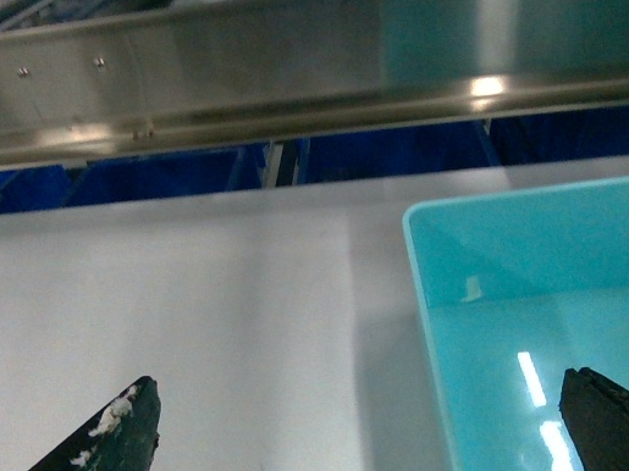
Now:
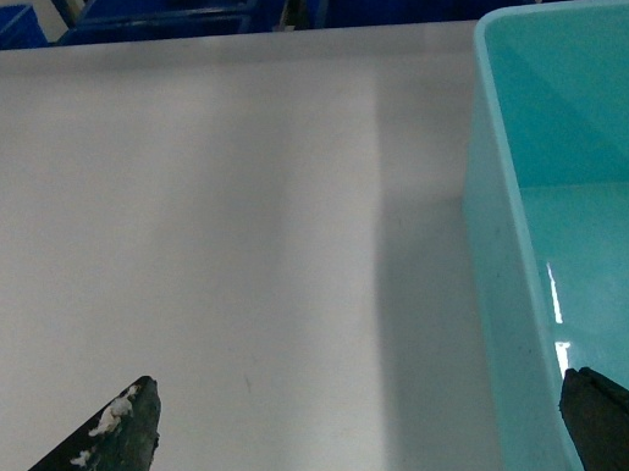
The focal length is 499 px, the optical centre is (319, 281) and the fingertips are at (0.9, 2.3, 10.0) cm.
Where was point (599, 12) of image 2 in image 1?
[493, 201]
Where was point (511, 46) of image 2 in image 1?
[430, 224]
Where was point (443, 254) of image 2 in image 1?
[407, 358]
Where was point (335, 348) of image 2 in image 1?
[326, 435]
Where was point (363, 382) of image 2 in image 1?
[349, 461]
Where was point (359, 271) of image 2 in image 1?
[342, 374]
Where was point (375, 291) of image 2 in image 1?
[355, 389]
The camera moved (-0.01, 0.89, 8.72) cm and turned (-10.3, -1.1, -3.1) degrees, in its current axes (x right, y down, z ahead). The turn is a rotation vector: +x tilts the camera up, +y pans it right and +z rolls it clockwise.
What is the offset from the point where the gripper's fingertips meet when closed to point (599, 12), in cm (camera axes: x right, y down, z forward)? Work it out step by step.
In image 1: (493, 201)
Lens distortion: small
With the camera's turn undone = (493, 201) rotated by (10.3, 1.1, 3.1) degrees = (519, 115)
Shift in y = 115 − 12 = 103 px
Pixels from centre = 115 − 281 = -166 px
Depth = (focal length × move down − pixels from centre × move ahead) ÷ shift = (499 × 0.89 − (-166) × 8.72) ÷ 103 = (444.11 − (-1447.52)) ÷ 103 = 1891.63 ÷ 103 = 18.4 cm
Right of the camera ≈ 10.5 cm
Down from the camera ≈ -10.1 cm
Offset = (right, down, depth) − fingertips = (10.5, -10.1, 18.4) − (0.9, 2.3, 10.0) = (9.6, -12.4, 8.4) cm
Between the fingers? no
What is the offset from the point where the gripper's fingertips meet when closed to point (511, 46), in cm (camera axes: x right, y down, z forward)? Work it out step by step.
In image 1: (430, 224)
Lens distortion: small
With the camera's turn undone = (430, 224) rotated by (10.3, 1.1, 3.1) degrees = (450, 136)
Shift in y = 136 − 46 = 90 px
Pixels from centre = 136 − 281 = -145 px
Depth = (focal length × move down − pixels from centre × move ahead) ÷ shift = (499 × 0.89 − (-145) × 8.72) ÷ 90 = (444.11 − (-1264.4)) ÷ 90 = 1708.51 ÷ 90 = 19.0 cm
Right of the camera = (x − centre x) × depth ÷ focal length = (511 − 319) × 19.0 ÷ 499 = 7.3 cm
Down from the camera = (y − centre y) × depth ÷ focal length = (46 − 281) × 19.0 ÷ 499 = -8.9 cm
Offset = (right, down, depth) − fingertips = (7.3, -8.9, 19.0) − (0.9, 2.3, 10.0) = (6.4, -11.2, 9.0) cm
Between the fingers? no
